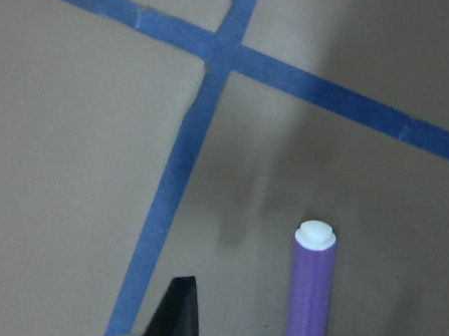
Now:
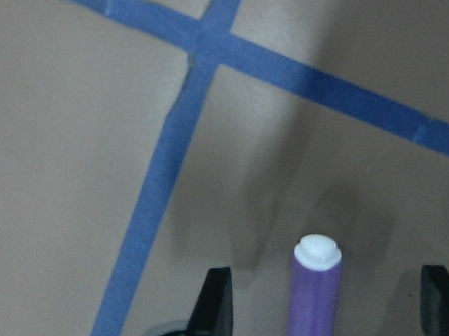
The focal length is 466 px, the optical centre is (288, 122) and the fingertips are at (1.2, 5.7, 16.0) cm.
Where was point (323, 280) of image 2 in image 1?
[320, 260]
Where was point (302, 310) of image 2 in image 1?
[302, 287]
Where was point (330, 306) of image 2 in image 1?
[327, 284]
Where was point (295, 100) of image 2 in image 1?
[297, 102]
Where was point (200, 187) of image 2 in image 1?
[212, 178]
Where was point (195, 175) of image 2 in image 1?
[208, 167]
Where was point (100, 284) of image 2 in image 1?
[122, 265]
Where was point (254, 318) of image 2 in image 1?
[258, 296]
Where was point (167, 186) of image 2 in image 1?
[183, 176]
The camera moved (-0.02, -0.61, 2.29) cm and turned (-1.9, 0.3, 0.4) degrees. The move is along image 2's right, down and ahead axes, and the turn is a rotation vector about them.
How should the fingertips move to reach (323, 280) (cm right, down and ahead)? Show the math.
Match in image 1: (320, 260)
Lens distortion: small
With the camera's turn undone = (320, 260) rotated by (1.9, -0.3, -0.4) degrees = (318, 243)
Parallax in y = 243 - 280 = -37 px
Pixels from centre = 243 - 122 = 121 px
Depth = (focal length * move down - pixels from centre * move ahead) / parallax = (466 * (-0.61) - 121 * 2.29) / (-37) = (-284.26 - 277.09) / (-37) = -561.35 / (-37) = 15.2 cm
Right of the camera = (x - centre x) * depth / focal length = (323 - 288) * 15.2 / 466 = 1.1 cm
Down from the camera = (y - centre y) * depth / focal length = (280 - 122) * 15.2 / 466 = 5.2 cm
Offset = (right, down, depth) - fingertips = (1.1, 5.2, 15.2) - (1.2, 5.7, 16.0) = (-0.1, -0.5, -0.8) cm
Between the fingers? yes
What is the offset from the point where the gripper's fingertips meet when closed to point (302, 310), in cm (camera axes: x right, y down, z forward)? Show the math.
Match in image 1: (302, 287)
Lens distortion: small
With the camera's turn undone = (302, 287) rotated by (1.9, -0.3, -0.4) degrees = (301, 270)
Parallax in y = 270 - 310 = -40 px
Pixels from centre = 270 - 122 = 148 px
Depth = (focal length * move down - pixels from centre * move ahead) / parallax = (466 * (-0.61) - 148 * 2.29) / (-40) = (-284.26 - 338.92) / (-40) = -623.18 / (-40) = 15.6 cm
Right of the camera = (x - centre x) * depth / focal length = (302 - 288) * 15.6 / 466 = 0.5 cm
Down from the camera = (y - centre y) * depth / focal length = (310 - 122) * 15.6 / 466 = 6.3 cm
Offset = (right, down, depth) - fingertips = (0.5, 6.3, 15.6) - (1.2, 5.7, 16.0) = (-0.7, 0.6, -0.4) cm
Between the fingers? yes
